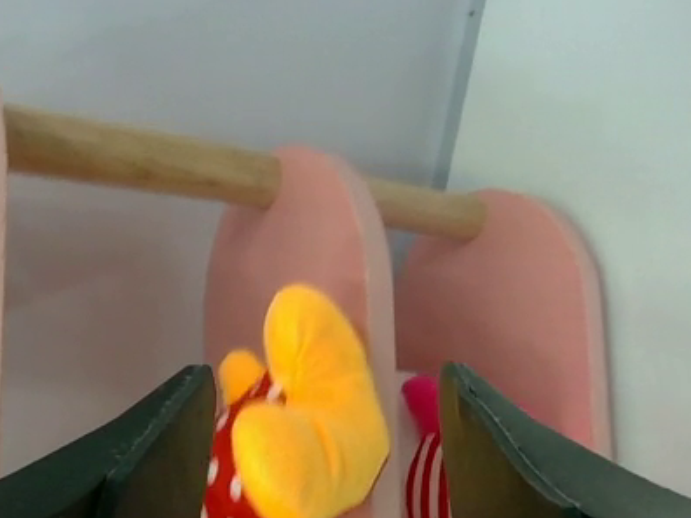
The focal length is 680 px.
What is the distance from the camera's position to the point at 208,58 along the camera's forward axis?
1.520 feet

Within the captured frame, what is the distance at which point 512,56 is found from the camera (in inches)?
20.06

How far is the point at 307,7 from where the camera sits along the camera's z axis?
496mm

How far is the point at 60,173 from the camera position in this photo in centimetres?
32.0

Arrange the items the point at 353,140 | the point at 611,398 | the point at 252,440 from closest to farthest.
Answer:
the point at 252,440 → the point at 611,398 → the point at 353,140

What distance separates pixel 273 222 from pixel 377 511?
0.552 feet

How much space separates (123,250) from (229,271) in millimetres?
86

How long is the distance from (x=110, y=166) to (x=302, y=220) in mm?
100

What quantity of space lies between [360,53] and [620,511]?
493 mm

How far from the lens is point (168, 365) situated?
491 mm

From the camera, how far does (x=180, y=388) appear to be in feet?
0.407

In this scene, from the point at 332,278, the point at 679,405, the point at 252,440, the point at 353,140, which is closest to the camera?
the point at 252,440

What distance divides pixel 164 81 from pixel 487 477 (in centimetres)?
40.6

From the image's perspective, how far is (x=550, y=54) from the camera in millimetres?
480

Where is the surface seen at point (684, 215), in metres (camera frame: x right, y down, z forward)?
(0.191, -0.024, 0.392)

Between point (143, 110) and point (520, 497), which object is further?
point (143, 110)

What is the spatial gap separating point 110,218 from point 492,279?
0.851 feet

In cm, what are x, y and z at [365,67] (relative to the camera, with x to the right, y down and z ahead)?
(1.5, -14.7, 53.3)

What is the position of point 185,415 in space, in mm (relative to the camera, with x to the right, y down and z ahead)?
(-28, 27, 116)

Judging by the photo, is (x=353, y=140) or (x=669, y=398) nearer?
(x=669, y=398)

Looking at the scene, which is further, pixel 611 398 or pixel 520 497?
pixel 611 398

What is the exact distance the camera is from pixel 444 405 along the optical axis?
0.457 ft

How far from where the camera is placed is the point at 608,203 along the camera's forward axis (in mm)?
432
